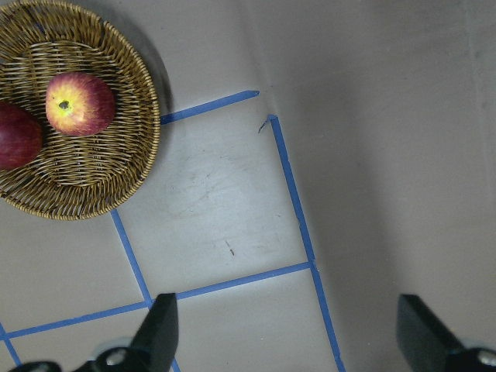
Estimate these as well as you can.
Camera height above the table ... 44.5 cm.
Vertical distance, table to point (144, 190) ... 0.0 cm.
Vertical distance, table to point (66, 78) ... 5.9 cm.
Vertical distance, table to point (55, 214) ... 2.7 cm.
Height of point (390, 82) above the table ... 0.0 cm.
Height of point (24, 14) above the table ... 2.8 cm.
